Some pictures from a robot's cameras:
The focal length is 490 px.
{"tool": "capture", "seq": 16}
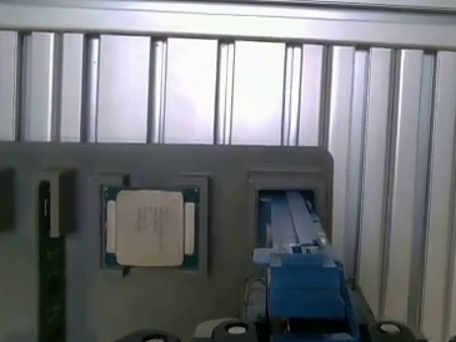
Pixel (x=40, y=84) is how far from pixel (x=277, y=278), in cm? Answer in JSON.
{"estimate_cm": 21.6}
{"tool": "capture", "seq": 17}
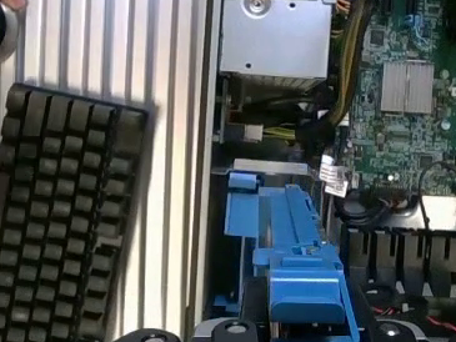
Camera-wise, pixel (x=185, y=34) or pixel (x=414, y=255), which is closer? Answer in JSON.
{"estimate": "pixel (x=414, y=255)"}
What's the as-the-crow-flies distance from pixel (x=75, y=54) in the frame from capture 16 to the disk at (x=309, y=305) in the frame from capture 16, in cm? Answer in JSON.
{"estimate_cm": 22.2}
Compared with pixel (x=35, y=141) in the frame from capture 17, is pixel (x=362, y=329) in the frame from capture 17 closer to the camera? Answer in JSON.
{"estimate": true}
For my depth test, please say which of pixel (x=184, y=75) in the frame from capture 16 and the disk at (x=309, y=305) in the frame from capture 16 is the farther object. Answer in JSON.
{"estimate": "pixel (x=184, y=75) in the frame from capture 16"}
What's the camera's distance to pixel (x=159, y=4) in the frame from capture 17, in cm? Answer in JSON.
{"estimate_cm": 45.0}
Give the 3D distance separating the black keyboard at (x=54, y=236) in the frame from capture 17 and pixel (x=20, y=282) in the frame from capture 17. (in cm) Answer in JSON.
{"estimate_cm": 5.5}
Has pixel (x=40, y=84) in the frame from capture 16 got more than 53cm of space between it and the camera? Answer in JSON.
{"estimate": false}
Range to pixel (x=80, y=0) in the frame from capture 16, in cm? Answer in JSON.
{"estimate_cm": 28.3}
